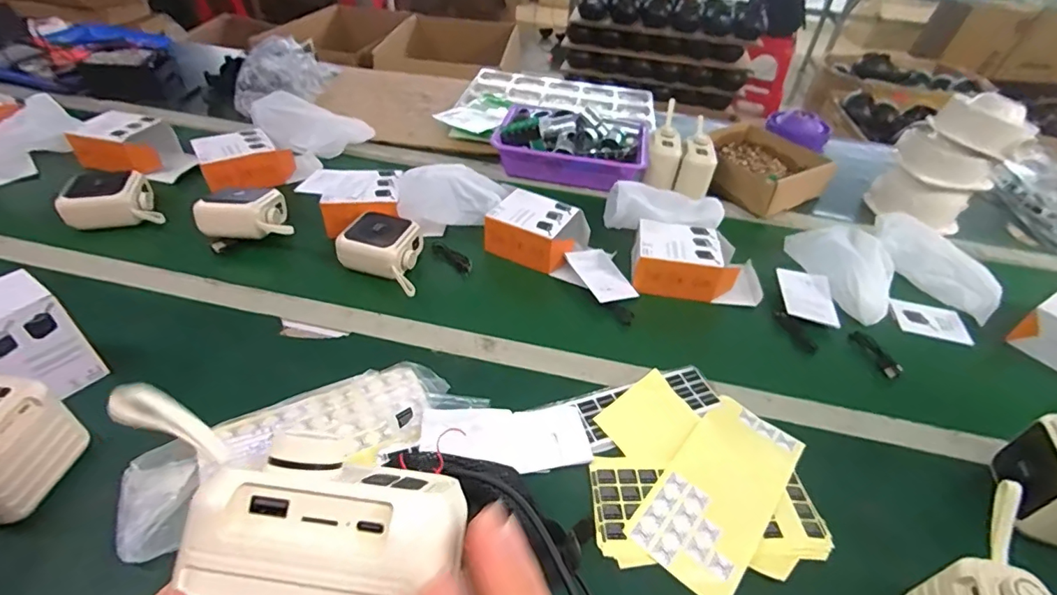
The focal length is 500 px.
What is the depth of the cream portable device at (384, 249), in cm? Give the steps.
Endpoints: (339, 233), (415, 266)
Physical size: about 11.6 cm
Size in pixels = sqrt((415 - 339)^2 + (266 - 233)^2) = 83 px
Distance from the camera = focal length * physical size / size in pixels = 500 * 11.6 / 83 = 69.9 cm
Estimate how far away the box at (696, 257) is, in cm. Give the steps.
Endpoints: (632, 257), (757, 275)
Physical size: about 18.0 cm
Size in pixels = sqrt((757 - 632)^2 + (275 - 257)^2) = 126 px
Distance from the camera = focal length * physical size / size in pixels = 500 * 18.0 / 126 = 71.4 cm
